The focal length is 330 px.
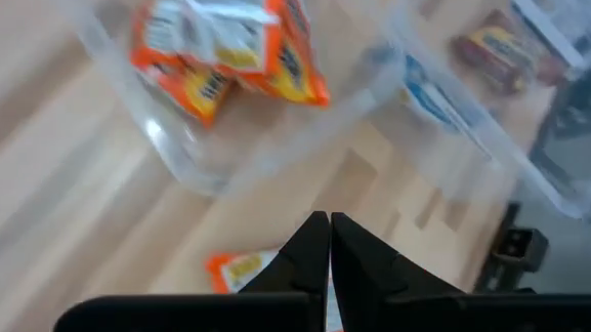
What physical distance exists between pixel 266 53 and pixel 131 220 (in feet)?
0.654

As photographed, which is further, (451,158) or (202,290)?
(451,158)

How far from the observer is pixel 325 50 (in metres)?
0.421

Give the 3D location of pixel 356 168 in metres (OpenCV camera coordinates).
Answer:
(0.074, 0.003, 0.402)

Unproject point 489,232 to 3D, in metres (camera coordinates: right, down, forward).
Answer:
(0.265, 0.091, 0.447)

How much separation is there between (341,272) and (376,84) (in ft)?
1.262

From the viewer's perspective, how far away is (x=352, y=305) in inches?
3.02

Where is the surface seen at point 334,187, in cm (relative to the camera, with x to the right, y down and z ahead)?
(4.5, 2.5, 38.7)

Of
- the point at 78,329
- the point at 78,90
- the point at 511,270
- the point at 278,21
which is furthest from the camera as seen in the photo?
the point at 511,270

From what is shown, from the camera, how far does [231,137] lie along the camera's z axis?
1.178 ft

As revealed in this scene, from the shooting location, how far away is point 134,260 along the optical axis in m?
0.306

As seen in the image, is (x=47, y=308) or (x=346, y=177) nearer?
(x=47, y=308)

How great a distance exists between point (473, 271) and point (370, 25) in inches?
13.97

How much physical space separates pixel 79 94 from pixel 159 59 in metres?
0.088

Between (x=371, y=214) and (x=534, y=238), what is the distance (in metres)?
0.213

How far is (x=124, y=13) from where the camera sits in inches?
13.63

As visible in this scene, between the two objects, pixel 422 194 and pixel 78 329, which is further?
pixel 422 194

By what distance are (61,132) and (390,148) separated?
0.357 m

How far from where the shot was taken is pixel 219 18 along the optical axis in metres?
0.255

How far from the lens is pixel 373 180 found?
406mm

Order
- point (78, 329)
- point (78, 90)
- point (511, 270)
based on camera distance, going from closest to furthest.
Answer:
point (78, 329), point (78, 90), point (511, 270)

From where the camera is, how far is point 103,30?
33.7 cm

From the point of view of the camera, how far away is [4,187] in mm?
285
